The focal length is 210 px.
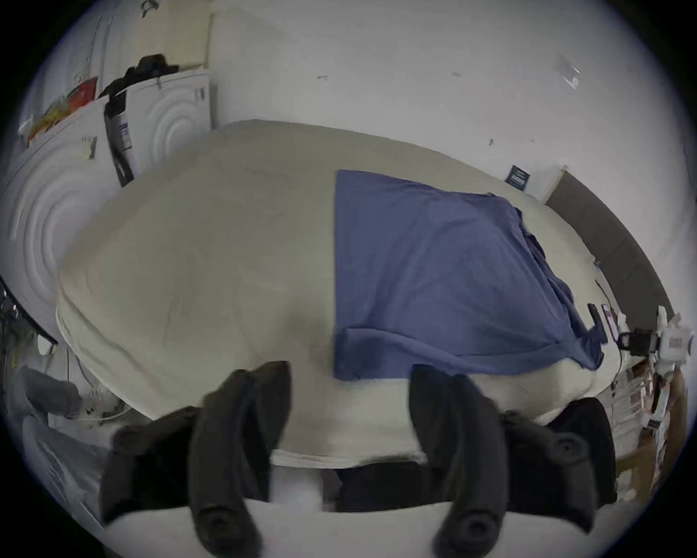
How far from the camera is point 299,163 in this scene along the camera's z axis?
486 mm

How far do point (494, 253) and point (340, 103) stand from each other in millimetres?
1015

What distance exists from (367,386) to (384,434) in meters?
0.054

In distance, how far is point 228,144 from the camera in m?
0.562

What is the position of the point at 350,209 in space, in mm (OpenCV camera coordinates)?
(4, -130, 381)

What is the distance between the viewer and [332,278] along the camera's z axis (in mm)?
277

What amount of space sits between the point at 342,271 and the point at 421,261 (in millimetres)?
134

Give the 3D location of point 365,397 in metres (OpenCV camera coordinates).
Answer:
(0.017, 0.120, 0.193)

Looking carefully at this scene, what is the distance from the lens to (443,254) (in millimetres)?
349

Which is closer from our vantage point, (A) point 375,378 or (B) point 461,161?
(A) point 375,378

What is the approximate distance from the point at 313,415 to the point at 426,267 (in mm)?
263

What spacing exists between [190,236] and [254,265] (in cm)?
14.5

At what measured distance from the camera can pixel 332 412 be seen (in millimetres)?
179

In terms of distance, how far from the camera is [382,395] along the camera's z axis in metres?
0.196

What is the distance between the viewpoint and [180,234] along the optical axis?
0.912ft

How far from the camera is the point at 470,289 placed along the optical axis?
307 mm

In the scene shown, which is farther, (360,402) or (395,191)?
(395,191)

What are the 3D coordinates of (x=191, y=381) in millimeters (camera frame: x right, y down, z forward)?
(-164, 107, 164)

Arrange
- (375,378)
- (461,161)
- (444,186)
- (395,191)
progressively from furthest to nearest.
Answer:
(461,161) → (444,186) → (395,191) → (375,378)

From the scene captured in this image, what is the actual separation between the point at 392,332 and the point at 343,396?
92 mm

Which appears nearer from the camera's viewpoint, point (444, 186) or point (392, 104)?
point (444, 186)

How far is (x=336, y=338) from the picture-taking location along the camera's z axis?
227mm

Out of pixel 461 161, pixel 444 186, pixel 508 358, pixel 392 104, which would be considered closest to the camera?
pixel 508 358
